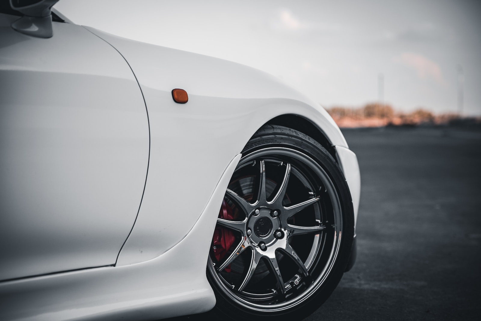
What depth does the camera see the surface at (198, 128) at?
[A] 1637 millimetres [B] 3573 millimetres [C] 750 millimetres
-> A
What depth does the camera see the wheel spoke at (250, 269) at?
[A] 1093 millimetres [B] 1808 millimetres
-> B
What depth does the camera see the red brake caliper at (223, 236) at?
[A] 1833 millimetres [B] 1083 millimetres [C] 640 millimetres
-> A
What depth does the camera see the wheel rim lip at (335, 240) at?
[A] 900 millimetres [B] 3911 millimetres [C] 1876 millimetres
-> C
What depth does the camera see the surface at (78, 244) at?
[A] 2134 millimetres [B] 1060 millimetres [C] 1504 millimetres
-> C
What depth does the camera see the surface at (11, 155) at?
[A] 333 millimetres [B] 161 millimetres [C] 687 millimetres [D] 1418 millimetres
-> D
